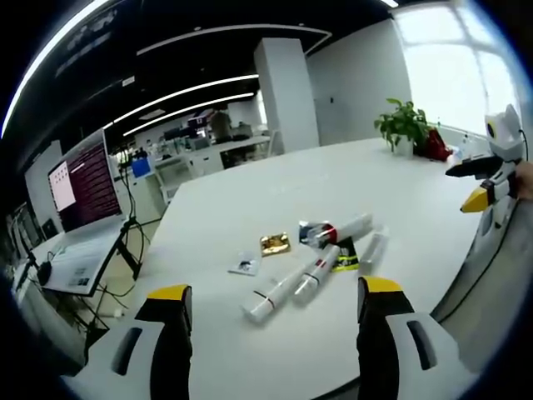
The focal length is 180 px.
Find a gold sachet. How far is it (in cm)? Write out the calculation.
Position in the image: (275, 243)
Opposite edges: (260, 247), (289, 241)
Size in pixels = sqrt((289 - 260)^2 + (247 - 241)^2) = 30 px
Actual size ≈ 6.6 cm
Depth = focal length * actual size / size in pixels = 180 * 6.6 / 30 = 39.6 cm
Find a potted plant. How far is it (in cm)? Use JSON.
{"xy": [403, 125], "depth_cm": 70.7}
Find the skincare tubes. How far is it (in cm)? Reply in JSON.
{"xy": [308, 267], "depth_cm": 27.9}
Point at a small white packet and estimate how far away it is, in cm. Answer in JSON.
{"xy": [245, 263], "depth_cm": 35.1}
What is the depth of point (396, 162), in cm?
73.8
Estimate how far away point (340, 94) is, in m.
2.798
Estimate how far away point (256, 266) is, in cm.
34.0
